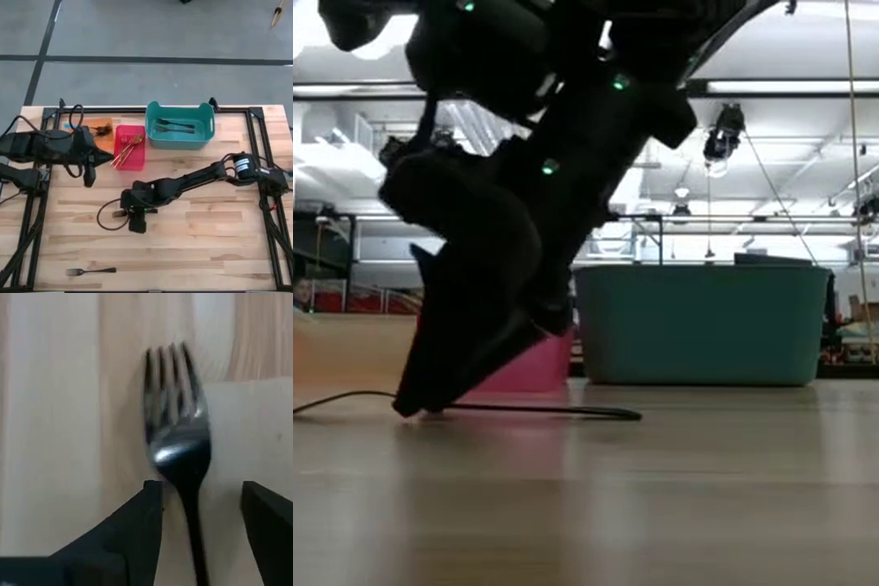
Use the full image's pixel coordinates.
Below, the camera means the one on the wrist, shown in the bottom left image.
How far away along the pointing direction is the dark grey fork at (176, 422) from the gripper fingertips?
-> 0.7cm
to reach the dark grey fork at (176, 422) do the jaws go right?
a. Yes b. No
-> b
